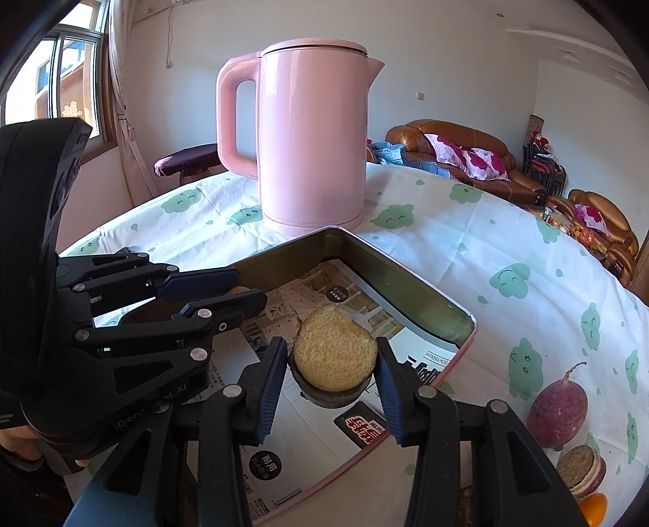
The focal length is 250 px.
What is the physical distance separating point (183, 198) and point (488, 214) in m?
0.442

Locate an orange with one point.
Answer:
(592, 509)

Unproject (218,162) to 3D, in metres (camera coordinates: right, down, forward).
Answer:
(-0.822, -0.877, 1.592)

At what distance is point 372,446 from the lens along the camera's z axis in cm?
8.7

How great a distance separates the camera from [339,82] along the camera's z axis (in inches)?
7.39

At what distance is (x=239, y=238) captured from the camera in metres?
0.283

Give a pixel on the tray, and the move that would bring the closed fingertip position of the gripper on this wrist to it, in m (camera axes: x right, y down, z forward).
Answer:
(410, 284), offset (0.060, -0.033, 0.049)

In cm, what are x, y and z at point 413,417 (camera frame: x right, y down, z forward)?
(2.7, 4.3, 6.5)

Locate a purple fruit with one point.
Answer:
(558, 410)

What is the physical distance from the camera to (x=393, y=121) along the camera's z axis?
7.185ft

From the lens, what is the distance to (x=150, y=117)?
1426 mm

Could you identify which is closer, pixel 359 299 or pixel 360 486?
pixel 360 486

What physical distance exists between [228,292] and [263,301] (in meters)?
0.029

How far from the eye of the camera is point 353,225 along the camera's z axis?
12.06 inches

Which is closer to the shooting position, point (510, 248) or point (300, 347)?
point (300, 347)

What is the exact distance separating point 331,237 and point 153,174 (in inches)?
95.00

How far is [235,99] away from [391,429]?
34.5cm

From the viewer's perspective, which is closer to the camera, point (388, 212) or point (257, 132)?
point (257, 132)

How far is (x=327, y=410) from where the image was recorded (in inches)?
5.47

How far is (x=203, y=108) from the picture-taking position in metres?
1.598
